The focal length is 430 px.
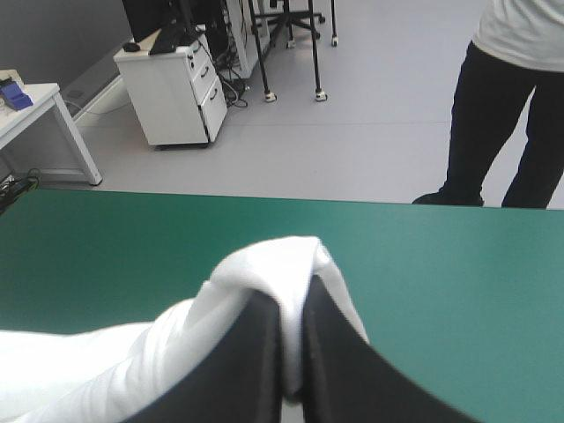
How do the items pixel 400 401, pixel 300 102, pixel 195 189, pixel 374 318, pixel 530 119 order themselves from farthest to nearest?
1. pixel 300 102
2. pixel 195 189
3. pixel 530 119
4. pixel 374 318
5. pixel 400 401

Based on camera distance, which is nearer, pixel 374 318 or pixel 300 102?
pixel 374 318

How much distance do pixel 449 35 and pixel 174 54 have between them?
2230 mm

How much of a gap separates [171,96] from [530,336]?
87.61 inches

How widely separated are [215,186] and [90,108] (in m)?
1.567

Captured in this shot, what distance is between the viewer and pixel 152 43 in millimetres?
2384

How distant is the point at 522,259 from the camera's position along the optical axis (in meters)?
0.702

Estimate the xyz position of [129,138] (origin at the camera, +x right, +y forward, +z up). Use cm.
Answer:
(-99.6, 287.7, 34.3)

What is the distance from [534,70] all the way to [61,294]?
129.3cm

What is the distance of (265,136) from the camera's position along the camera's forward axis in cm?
266.5

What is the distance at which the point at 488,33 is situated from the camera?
1253 millimetres

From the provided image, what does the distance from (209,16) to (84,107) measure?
44.81 inches

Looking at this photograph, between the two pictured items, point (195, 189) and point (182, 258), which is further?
point (195, 189)

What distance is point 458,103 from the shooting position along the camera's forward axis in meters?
1.460

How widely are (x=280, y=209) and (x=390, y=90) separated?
224.1 cm

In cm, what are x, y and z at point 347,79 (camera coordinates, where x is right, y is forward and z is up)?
(47.1, 309.7, 79.0)

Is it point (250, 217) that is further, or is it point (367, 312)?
point (250, 217)

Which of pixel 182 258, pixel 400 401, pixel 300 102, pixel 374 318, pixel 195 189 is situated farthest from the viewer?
pixel 300 102

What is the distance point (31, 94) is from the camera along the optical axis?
2.097 meters

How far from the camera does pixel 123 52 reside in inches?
93.05

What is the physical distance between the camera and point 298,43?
3.743 meters

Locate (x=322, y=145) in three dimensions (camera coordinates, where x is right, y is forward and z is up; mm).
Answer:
(235, 2497, 259)

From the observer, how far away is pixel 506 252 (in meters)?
0.717
